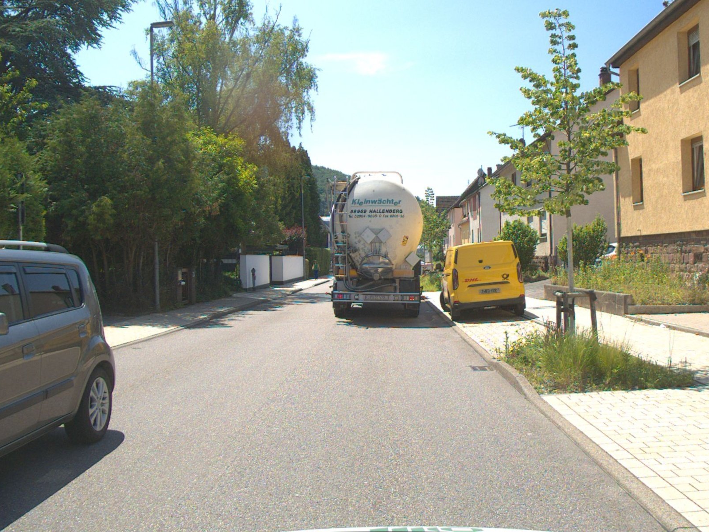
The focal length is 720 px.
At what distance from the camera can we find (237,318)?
2064cm

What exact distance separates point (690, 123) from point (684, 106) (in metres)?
0.60

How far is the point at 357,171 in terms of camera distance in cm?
1910

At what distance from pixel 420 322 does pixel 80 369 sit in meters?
13.6

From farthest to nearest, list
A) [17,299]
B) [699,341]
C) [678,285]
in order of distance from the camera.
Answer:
[678,285], [699,341], [17,299]

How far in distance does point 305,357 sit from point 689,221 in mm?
12327

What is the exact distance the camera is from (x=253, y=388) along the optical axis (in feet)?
29.1

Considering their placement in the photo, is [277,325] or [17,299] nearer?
[17,299]

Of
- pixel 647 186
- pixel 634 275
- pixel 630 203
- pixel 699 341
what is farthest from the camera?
pixel 630 203

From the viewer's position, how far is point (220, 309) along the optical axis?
23118 millimetres

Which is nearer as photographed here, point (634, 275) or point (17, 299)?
point (17, 299)

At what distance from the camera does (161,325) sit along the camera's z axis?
17.8m

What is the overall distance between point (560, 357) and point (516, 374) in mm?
842

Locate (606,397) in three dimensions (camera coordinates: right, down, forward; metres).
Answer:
(2.76, 1.37, 7.72)

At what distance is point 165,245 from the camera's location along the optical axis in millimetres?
21955

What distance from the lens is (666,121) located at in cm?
2016

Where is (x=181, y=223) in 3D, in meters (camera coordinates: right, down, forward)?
(-5.22, -1.22, 21.85)

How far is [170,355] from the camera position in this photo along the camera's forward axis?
1220cm

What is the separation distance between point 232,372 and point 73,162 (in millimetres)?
11436

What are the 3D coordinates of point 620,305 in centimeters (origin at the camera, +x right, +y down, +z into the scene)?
(638, 90, 1694)

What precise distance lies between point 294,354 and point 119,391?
555 cm

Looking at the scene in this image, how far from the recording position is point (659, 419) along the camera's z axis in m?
6.63

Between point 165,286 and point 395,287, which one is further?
point 165,286
